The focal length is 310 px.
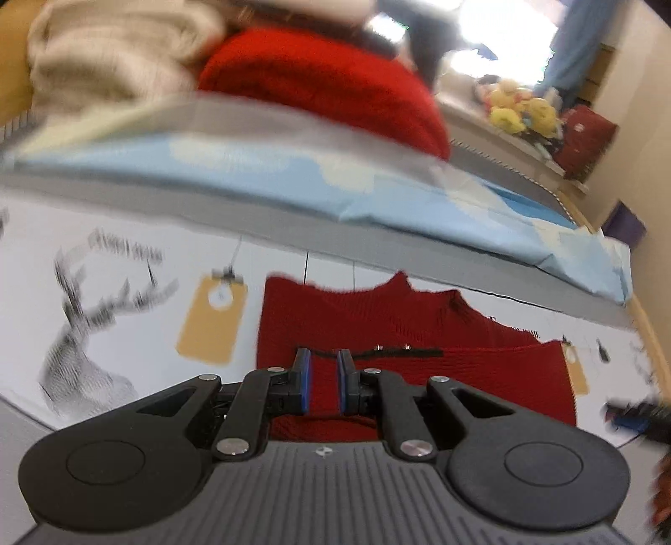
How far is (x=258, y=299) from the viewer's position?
374 millimetres

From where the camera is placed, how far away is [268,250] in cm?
43.5

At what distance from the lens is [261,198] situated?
50.3 cm

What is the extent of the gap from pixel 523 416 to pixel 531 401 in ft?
1.196

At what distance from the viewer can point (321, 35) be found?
0.524 metres

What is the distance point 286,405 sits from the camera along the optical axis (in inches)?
3.84

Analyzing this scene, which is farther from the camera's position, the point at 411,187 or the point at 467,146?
the point at 467,146

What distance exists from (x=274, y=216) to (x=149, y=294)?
0.768 feet

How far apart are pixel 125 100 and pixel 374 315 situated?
0.663 metres

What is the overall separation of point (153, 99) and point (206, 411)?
64.4 cm

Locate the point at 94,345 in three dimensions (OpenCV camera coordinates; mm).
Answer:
(-256, 70, 267)

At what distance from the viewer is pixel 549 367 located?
1.214ft

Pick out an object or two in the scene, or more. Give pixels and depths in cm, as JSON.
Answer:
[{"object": "pale blue pillow", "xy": [294, 176], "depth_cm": 54.7}, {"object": "white printed bedsheet", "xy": [139, 319], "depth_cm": 30.7}]

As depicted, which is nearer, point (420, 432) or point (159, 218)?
point (420, 432)

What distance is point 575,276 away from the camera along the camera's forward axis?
63.6cm

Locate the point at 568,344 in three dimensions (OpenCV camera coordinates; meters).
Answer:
(0.482, 0.126, 0.480)

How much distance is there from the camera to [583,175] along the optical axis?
1.043 meters

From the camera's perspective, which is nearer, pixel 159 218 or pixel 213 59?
pixel 159 218
